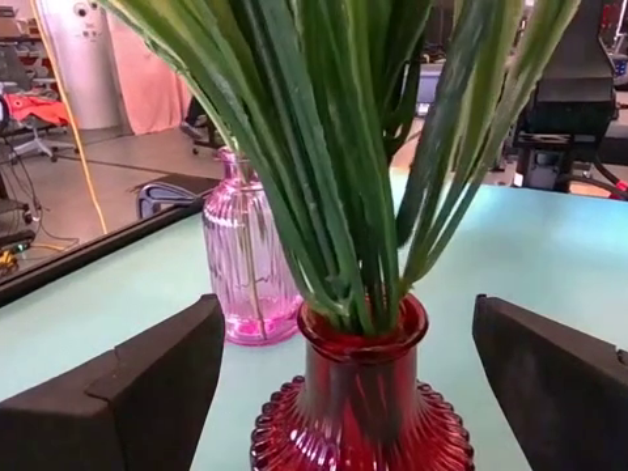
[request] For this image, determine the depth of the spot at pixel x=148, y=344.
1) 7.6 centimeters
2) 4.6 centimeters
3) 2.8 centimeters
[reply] 1)
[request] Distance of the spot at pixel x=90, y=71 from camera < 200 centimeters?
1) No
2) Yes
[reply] 1)
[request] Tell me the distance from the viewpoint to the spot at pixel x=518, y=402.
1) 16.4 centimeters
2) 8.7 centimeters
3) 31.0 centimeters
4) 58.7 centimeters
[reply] 2)
